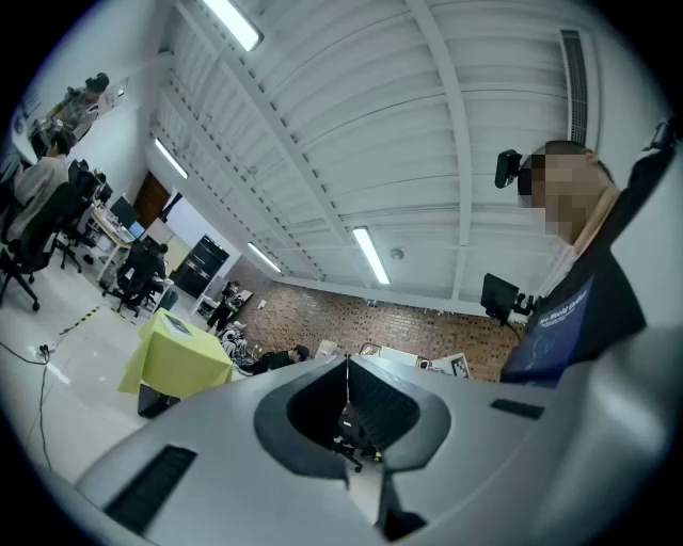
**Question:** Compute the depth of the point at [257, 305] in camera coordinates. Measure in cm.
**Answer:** 495.0 cm

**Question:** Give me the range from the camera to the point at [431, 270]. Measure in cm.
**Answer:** 249.7 cm

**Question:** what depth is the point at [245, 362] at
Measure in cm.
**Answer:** 308.1 cm

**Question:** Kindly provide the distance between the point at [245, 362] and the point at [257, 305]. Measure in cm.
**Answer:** 220.6 cm

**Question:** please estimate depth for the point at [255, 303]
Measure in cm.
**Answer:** 507.2 cm

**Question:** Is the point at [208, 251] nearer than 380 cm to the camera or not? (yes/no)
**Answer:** no

